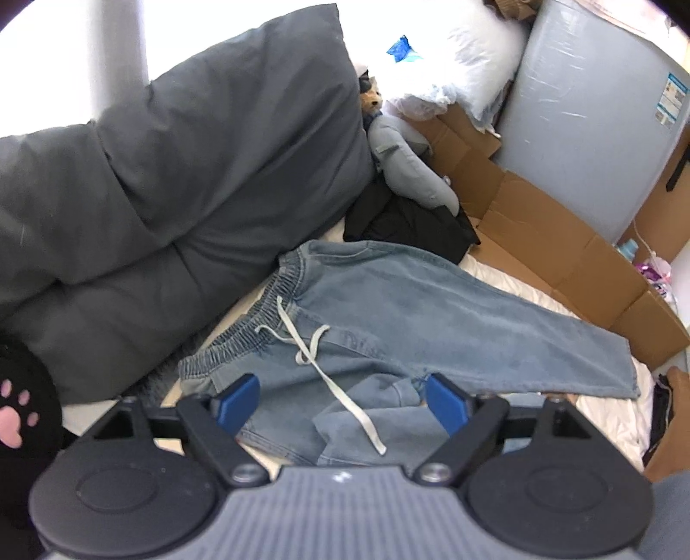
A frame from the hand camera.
camera depth of the grey neck pillow @ <410, 172>: 59.4 cm.
camera-to-black garment @ <410, 224> distance: 62.9 cm.
estimated depth of the grey pillows @ <172, 181>: 33.4 cm.
viewer distance to the white drawstring @ <312, 358>: 45.4 cm.
point-to-point distance the cardboard @ <560, 241>–the cream bed sheet @ <604, 413>: 48.2 cm.
